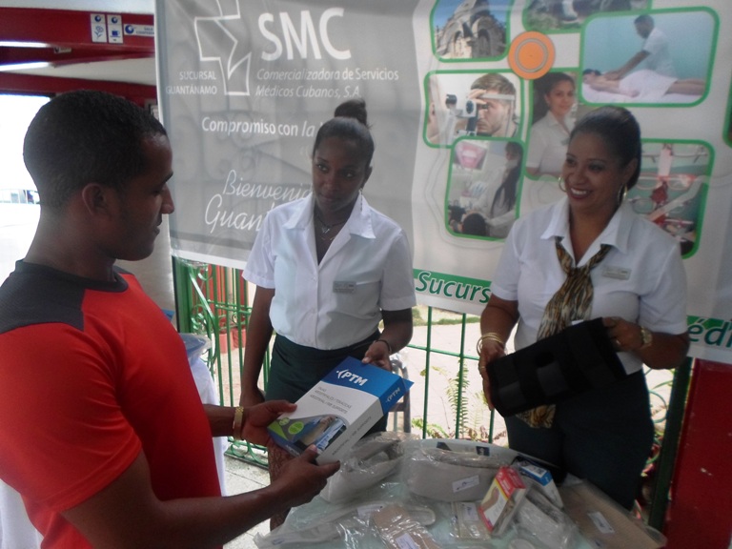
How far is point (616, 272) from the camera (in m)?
1.262
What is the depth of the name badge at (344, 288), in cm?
138.5
